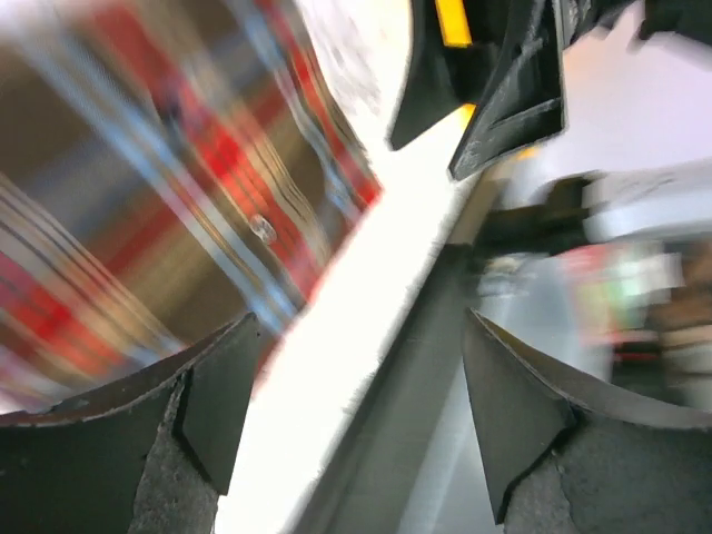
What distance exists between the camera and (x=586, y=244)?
517mm

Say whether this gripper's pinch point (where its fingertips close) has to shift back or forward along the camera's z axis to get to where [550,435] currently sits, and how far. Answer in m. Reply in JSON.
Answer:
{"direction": "back", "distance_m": 0.071}

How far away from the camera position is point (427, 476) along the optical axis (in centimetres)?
43.4

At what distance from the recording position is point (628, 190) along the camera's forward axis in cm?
47.7

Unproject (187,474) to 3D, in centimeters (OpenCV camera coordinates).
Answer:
(-3.6, 4.2, 8.9)

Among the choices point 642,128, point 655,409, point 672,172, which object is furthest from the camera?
point 642,128

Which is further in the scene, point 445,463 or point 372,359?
point 445,463

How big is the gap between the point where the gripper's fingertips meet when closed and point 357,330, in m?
0.243

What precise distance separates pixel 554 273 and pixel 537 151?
0.220 meters

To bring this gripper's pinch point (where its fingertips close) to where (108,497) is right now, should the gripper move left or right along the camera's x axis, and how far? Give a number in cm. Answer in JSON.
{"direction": "left", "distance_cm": 3.6}

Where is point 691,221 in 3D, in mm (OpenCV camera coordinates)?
(341, -48, 446)

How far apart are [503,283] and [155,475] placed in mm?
566

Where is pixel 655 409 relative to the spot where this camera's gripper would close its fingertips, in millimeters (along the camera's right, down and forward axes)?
(48, 4, -81)

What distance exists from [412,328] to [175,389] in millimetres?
379

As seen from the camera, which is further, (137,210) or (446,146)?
(446,146)

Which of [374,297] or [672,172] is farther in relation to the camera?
[672,172]

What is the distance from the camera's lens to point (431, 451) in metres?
0.442

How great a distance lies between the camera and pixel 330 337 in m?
0.365

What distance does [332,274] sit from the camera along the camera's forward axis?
0.373 m

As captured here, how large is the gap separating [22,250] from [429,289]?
366 mm

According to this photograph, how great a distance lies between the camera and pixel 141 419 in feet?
0.232

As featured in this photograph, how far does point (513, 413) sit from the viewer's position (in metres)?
0.096

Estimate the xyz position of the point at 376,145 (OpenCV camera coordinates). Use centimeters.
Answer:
(1.4, -12.4, 43.7)

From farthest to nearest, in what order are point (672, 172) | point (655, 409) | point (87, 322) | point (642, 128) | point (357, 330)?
point (642, 128) > point (672, 172) > point (357, 330) > point (87, 322) > point (655, 409)

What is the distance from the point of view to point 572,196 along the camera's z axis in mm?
518

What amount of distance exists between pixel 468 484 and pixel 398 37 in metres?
0.512

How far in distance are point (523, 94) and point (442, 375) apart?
1.006ft
